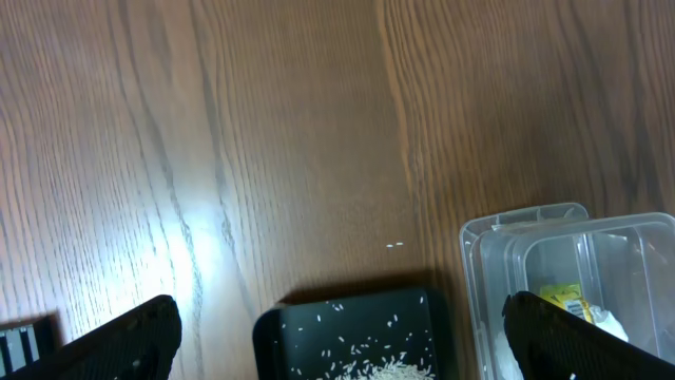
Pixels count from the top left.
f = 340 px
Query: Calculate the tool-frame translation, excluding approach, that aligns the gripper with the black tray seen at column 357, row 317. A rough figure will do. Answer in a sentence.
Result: Aligning the claw with the black tray seen at column 357, row 317 in the gripper frame takes 2 centimetres to the right and 21 centimetres down.
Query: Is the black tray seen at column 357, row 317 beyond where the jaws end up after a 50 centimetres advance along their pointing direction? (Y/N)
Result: N.
